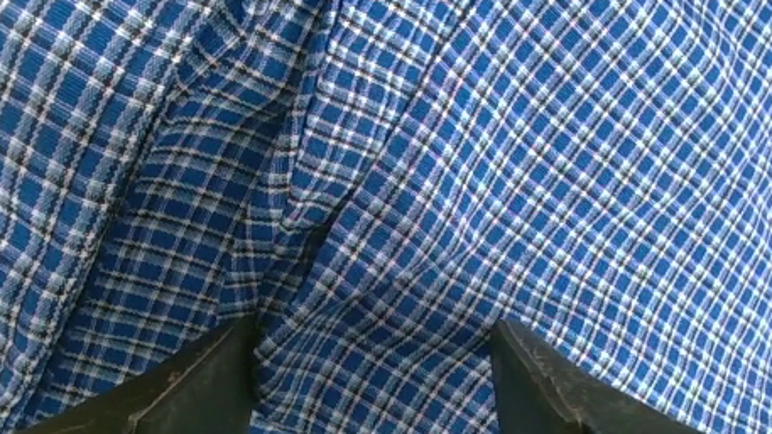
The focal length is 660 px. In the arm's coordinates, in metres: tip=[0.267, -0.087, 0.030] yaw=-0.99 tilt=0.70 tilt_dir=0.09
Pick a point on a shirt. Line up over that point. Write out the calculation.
Shirt: pixel (404, 107)
Spot straight below the gripper: (370, 329)
Error right in the image ≈ 0.008 m
Error up in the image ≈ 0.050 m
Image right, in the arm's axes = (cos(yaw), sin(yaw)) = (cos(-0.99), sin(-0.99)) = (0.549, -0.836)
Image up, in the arm's axes = (-sin(yaw), cos(yaw)) = (0.836, 0.549)
Move = error right · image right + error up · image up = 0.008 · (0.549, -0.836) + 0.050 · (0.836, 0.549) = (0.046, 0.021) m
Target = tip + move = (0.267, -0.087) + (0.046, 0.021) = (0.313, -0.066) m
Length of the move = √(0.046² + 0.021²) = 0.051 m
Lined up already (within 0.02 m)? 0.051 ≥ 0.02, so no
